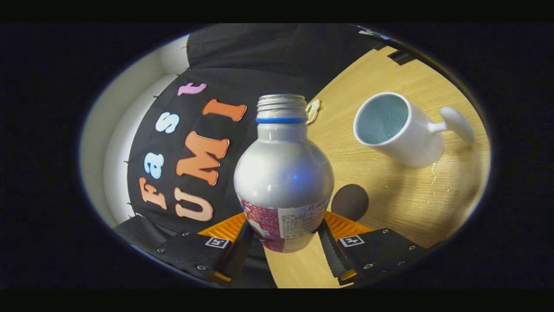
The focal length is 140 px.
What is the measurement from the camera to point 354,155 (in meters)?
0.204

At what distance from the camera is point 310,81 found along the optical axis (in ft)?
1.967

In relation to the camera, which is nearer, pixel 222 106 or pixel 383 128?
pixel 383 128

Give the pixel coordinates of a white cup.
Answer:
(400, 130)

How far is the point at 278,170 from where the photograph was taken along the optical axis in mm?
74

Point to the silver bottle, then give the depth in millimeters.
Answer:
[284, 173], 73 millimeters

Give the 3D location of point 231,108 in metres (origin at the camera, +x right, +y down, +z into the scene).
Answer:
(-0.231, -0.295, 0.608)

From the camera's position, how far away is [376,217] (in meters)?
0.123

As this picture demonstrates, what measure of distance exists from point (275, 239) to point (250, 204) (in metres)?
0.049

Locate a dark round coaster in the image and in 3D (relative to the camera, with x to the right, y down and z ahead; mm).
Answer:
(349, 201), at (100, 66, 179)

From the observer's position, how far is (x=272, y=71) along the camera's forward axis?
584 mm

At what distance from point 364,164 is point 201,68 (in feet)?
3.183

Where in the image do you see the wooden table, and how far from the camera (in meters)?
[389, 203], 0.114 meters

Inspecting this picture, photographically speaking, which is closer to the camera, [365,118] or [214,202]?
[365,118]

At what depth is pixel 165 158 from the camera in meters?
0.598

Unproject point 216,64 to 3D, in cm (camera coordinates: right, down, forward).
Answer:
(-36.2, -63.6, 56.2)

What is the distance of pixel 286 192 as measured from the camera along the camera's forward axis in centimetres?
7.3

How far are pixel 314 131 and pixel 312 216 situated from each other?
35.7 centimetres

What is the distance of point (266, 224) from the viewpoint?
0.292 feet

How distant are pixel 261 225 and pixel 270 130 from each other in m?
0.076

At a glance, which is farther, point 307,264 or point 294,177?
point 307,264
